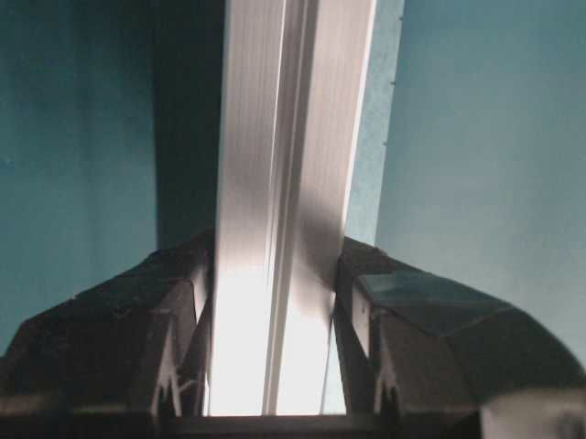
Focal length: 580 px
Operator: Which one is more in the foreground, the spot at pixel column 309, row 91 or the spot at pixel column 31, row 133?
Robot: The spot at pixel column 309, row 91 is closer to the camera.
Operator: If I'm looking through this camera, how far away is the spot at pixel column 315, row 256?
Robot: The camera is 137 mm from the spot at pixel column 315, row 256.
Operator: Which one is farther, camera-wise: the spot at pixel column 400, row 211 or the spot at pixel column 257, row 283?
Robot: Looks like the spot at pixel column 400, row 211.
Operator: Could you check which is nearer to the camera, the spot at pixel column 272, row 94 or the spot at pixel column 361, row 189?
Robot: The spot at pixel column 272, row 94, by the look of it.
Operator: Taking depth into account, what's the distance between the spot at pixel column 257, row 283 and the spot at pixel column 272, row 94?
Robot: The distance is about 44 mm.
